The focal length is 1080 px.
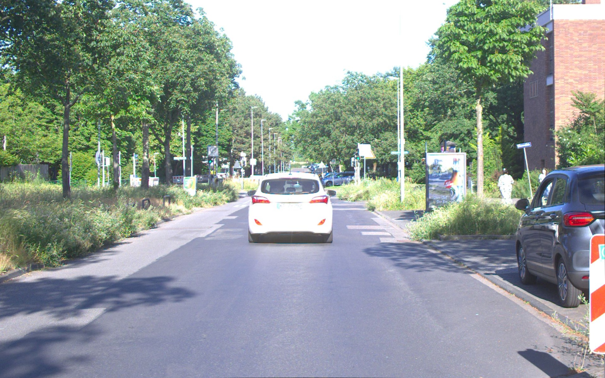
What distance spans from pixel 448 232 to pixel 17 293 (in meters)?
12.1

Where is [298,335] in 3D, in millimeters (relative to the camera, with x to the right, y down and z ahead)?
(-16, 1408, 10189)

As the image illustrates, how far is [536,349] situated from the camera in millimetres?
9510

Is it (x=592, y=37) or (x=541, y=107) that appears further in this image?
(x=541, y=107)

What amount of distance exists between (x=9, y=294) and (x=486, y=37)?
1419 centimetres

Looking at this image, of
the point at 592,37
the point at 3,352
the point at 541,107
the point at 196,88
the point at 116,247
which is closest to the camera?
the point at 3,352

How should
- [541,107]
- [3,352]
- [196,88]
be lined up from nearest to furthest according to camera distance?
1. [3,352]
2. [196,88]
3. [541,107]

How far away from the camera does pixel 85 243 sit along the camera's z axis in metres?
19.4

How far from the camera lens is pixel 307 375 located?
7.95 meters

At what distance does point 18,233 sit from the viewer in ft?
57.7

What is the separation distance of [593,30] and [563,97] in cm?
388

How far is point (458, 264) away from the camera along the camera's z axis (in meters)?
18.3

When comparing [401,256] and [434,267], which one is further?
[401,256]

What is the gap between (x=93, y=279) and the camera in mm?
15770

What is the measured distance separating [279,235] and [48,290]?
340 inches

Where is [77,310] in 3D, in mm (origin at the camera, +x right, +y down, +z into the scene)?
(-2528, 1405, 12217)

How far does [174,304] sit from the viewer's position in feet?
40.9

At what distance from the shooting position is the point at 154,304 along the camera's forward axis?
488 inches

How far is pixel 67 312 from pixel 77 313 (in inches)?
17.8

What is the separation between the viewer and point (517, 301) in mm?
13123

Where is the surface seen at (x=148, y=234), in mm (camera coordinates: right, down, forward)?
(-3859, 1240, 27502)

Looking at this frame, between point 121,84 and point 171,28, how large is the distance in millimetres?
13676
